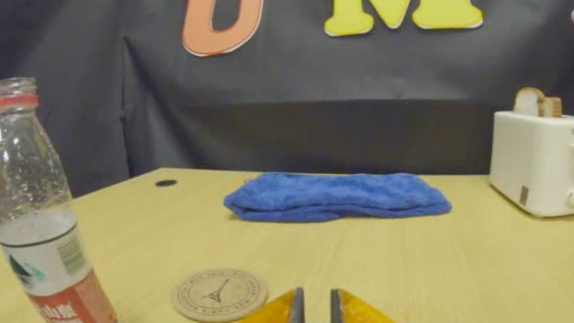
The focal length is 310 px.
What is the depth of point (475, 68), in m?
0.57
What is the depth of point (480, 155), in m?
0.61
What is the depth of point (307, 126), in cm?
71.8
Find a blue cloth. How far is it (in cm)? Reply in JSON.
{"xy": [277, 196], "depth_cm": 48.7}
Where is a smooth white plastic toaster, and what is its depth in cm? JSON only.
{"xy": [543, 148], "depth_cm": 36.2}
